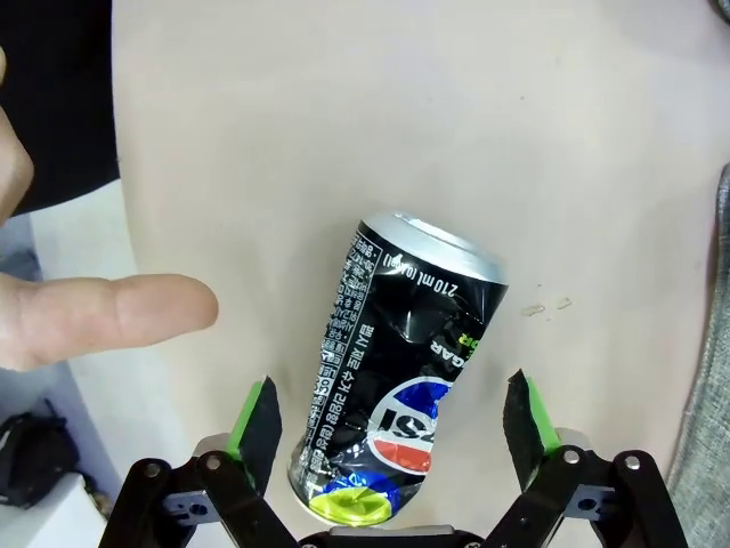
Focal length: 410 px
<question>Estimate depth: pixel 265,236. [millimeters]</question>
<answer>Estimated at 160 mm.</answer>
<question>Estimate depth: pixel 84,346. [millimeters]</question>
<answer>Estimated at 86 mm.</answer>
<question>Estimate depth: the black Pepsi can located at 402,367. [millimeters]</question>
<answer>Estimated at 121 mm.</answer>
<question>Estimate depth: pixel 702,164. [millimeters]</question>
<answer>Estimated at 138 mm.</answer>
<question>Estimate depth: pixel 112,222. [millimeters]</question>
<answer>Estimated at 1150 mm.</answer>
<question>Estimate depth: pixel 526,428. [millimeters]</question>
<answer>Estimated at 115 mm.</answer>
